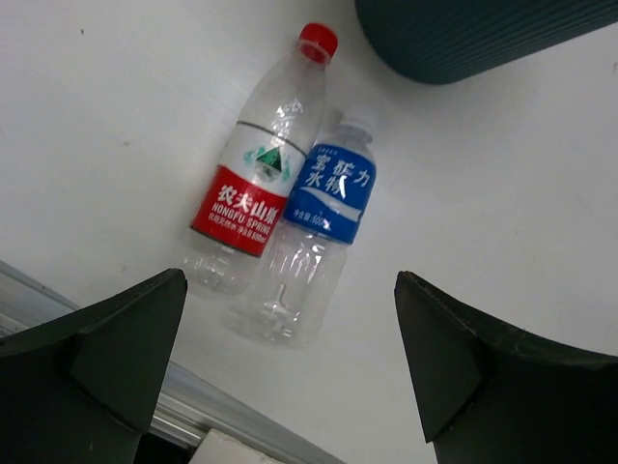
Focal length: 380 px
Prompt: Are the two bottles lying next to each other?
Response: Yes, the two bottles are lying side by side.

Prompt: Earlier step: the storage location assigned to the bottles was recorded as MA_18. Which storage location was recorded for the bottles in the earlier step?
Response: MA_18

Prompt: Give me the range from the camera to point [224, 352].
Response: 34.7 cm.

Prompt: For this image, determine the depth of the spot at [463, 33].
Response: 26.1 cm.

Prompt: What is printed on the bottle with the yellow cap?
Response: No cap is yellow; the caps are red and white.

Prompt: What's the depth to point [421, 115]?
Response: 37.4 cm.

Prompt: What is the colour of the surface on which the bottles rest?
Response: White or light grey.

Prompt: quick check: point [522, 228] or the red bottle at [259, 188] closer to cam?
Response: The red bottle at [259, 188].

